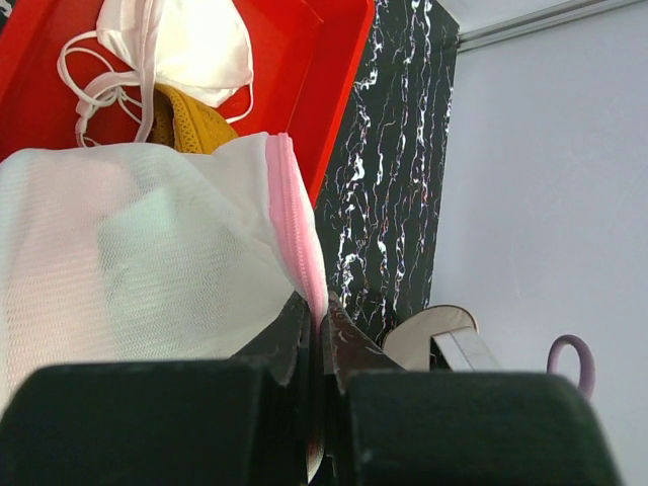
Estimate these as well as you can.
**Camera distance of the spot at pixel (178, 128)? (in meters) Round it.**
The depth of the spot at pixel (178, 128) is 0.31 m.

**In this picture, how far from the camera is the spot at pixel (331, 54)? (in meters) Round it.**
The spot at pixel (331, 54) lies at roughly 0.50 m from the camera.

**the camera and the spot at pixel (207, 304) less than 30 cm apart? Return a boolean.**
True

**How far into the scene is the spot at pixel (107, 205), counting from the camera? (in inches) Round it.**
From the lens, the spot at pixel (107, 205) is about 7 in away.

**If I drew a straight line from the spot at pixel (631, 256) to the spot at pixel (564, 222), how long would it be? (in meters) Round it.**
Between the spot at pixel (631, 256) and the spot at pixel (564, 222), the distance is 0.11 m.

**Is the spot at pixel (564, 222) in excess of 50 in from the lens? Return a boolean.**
False

